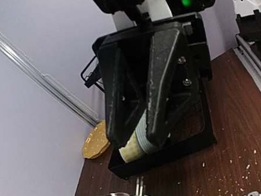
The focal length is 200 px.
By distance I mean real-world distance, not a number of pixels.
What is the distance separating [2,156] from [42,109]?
10.90 inches

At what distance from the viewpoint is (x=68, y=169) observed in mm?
732

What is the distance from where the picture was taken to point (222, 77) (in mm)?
540

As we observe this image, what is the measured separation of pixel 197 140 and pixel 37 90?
0.702 metres

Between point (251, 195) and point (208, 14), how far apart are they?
52.2cm

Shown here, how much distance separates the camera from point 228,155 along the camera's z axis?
14.33 inches

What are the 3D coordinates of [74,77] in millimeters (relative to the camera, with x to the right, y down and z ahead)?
(-238, -90, 828)

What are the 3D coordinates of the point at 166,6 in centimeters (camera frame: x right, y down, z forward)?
(2.9, -7.6, 15.3)

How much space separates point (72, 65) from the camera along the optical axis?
796 millimetres

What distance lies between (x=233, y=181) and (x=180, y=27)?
12.30 inches

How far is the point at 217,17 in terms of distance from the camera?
56.5 centimetres

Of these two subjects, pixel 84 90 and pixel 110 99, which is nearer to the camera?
pixel 110 99

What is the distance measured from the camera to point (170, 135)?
1.751 ft

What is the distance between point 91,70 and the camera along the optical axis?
2.448 ft

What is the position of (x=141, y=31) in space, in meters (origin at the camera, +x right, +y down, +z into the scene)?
(0.008, -0.052, 0.150)

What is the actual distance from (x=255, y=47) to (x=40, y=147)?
2.622 feet

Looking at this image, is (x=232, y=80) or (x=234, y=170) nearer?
(x=234, y=170)

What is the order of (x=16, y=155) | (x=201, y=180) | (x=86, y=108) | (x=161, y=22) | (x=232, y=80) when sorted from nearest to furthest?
(x=161, y=22)
(x=201, y=180)
(x=232, y=80)
(x=16, y=155)
(x=86, y=108)

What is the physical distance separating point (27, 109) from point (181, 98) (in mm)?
733

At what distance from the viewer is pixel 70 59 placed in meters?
0.779

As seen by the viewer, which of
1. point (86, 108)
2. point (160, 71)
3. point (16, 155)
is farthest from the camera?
point (86, 108)

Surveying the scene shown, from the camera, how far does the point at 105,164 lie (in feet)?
2.210
